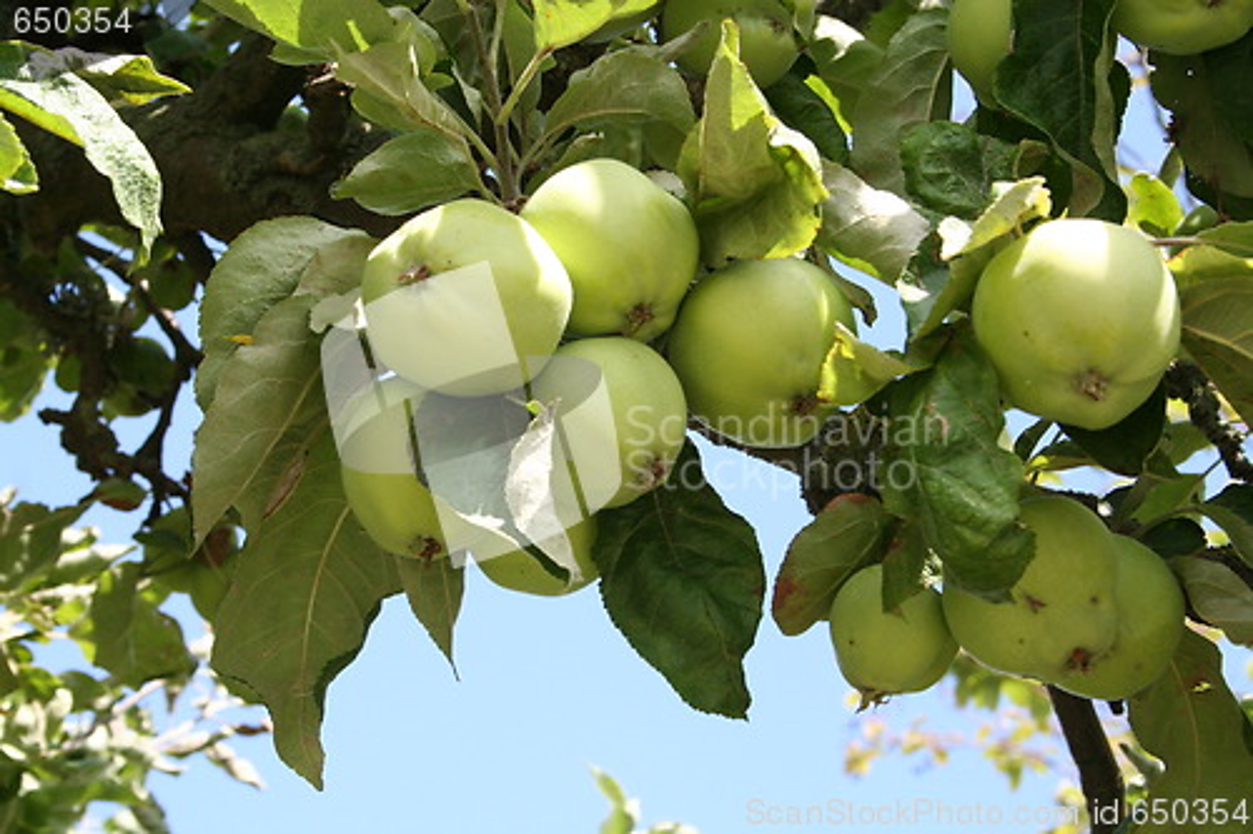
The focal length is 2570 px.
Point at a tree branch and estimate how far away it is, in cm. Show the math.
Location: (1091, 757)
Edges: (1056, 687), (1113, 830)
Size in the image = sqrt((1113 - 1056)**2 + (830 - 687)**2) = 154 px
Physical size ~ 6.4 cm
Depth = focal length * physical size / size in the image = 2570 * 6.4 / 154 = 106.8 cm
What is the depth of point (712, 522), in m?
0.80
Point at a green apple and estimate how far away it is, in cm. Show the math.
Location: (1078, 321)
Edges: (1043, 224), (1116, 422)
Size in the image = sqrt((1116 - 1043)**2 + (422 - 224)**2) = 211 px
Physical size ~ 6.0 cm
Depth = focal length * physical size / size in the image = 2570 * 6.0 / 211 = 73.1 cm
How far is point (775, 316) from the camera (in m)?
0.75
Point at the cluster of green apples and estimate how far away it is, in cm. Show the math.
Location: (572, 349)
Edges: (342, 409), (843, 299)
Size in the image = sqrt((843 - 342)**2 + (409 - 299)**2) = 513 px
Physical size ~ 15.0 cm
Depth = focal length * physical size / size in the image = 2570 * 15.0 / 513 = 75.1 cm
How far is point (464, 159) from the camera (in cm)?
79.1
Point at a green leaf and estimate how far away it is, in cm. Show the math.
Location: (301, 607)
Edges: (279, 755), (329, 434)
Size in the image = sqrt((329 - 279)**2 + (755 - 434)**2) = 325 px
Physical size ~ 10.9 cm
Depth = focal length * physical size / size in the image = 2570 * 10.9 / 325 = 86.2 cm
